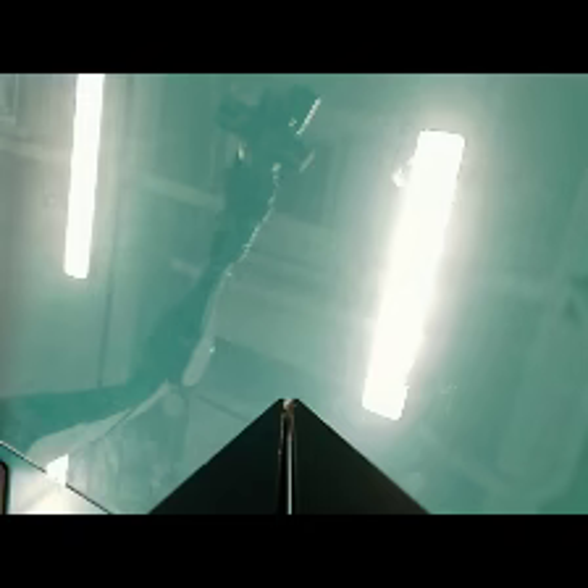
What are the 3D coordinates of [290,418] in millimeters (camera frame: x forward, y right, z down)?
(153, 9, 24)

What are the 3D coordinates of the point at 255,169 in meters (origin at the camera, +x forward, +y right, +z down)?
(0.419, 0.000, -0.110)

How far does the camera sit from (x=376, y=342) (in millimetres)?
391

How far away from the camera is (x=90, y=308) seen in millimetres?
534

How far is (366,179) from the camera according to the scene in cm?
37.6

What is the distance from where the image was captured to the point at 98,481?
0.569 meters

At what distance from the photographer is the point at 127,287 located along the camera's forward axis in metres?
0.505

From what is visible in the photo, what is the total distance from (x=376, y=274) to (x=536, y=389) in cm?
11.5

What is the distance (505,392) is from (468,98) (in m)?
0.169

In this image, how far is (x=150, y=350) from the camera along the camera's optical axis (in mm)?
503

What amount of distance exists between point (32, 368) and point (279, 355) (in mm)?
288

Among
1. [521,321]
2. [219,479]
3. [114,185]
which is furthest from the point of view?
[114,185]

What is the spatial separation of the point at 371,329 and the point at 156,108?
0.235 metres

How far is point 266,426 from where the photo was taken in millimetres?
147

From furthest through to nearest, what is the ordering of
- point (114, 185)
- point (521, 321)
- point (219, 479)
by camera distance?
point (114, 185) → point (521, 321) → point (219, 479)

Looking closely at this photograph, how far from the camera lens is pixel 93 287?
1.730ft

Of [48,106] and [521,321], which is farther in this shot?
[48,106]

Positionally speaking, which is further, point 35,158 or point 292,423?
point 35,158

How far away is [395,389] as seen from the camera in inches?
15.34

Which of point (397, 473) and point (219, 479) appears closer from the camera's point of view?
point (219, 479)

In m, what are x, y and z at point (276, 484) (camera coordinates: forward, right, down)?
(0.116, 0.004, 0.030)

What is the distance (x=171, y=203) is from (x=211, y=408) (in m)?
0.163

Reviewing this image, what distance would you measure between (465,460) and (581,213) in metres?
0.158
